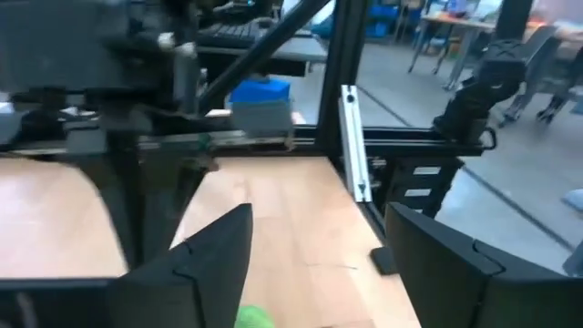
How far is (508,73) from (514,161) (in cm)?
246.0

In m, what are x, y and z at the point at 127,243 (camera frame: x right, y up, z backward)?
(-0.097, -0.045, -0.171)

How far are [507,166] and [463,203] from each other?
33.17 inches

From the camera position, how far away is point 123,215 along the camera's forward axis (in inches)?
6.66

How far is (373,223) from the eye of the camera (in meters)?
0.32

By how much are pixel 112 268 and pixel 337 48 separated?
34.4 cm

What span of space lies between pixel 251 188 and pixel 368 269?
6.42 inches

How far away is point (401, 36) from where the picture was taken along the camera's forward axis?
4144 millimetres

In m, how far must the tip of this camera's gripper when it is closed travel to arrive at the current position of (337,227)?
0.20

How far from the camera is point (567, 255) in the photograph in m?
1.46

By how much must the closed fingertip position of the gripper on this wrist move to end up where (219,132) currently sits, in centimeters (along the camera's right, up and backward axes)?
(-5.2, 3.8, -5.6)

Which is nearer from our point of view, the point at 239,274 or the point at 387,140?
the point at 239,274

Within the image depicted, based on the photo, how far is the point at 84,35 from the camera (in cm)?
11.4

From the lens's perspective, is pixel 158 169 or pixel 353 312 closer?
pixel 158 169

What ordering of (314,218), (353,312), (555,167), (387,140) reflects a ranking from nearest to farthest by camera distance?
(353,312) < (314,218) < (387,140) < (555,167)

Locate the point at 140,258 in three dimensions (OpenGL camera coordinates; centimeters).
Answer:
(-8.9, -5.3, -17.1)

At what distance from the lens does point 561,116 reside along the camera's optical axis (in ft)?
11.94

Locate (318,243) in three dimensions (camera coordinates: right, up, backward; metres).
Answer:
(0.023, -0.074, -0.283)

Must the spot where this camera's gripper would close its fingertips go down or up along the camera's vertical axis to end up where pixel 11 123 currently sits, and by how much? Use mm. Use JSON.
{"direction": "up", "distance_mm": 42}

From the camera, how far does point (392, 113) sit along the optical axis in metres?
2.83

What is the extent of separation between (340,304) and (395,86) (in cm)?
374.7

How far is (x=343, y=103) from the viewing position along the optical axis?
15.52 inches

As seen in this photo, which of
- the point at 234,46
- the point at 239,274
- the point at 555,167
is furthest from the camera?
the point at 555,167

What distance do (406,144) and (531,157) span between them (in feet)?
9.00

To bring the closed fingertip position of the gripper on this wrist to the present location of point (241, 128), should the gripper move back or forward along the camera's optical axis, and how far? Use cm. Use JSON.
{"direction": "forward", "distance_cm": 4.8}

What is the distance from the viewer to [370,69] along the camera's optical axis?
4173 mm
